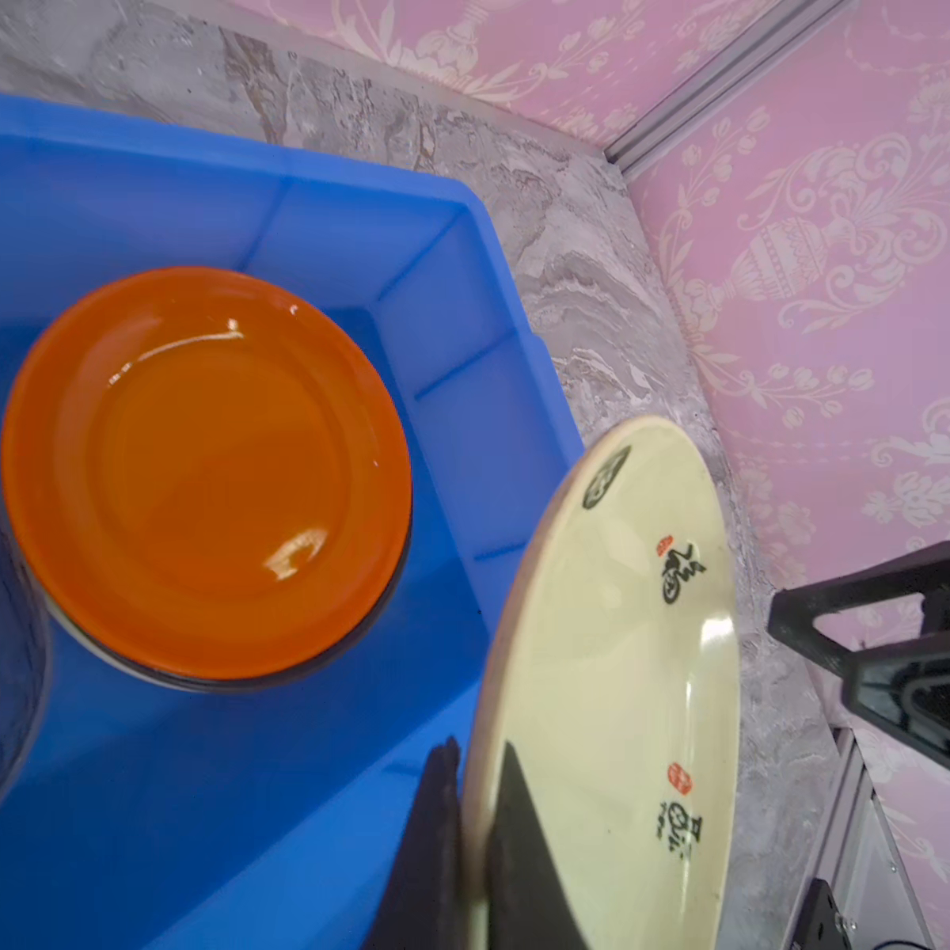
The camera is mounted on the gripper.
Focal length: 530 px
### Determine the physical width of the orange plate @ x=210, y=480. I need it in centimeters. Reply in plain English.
About 14.7 cm across.

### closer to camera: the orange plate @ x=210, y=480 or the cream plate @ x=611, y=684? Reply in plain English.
The cream plate is nearer.

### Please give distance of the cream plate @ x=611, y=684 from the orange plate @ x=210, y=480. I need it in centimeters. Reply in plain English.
Around 16.1 cm.

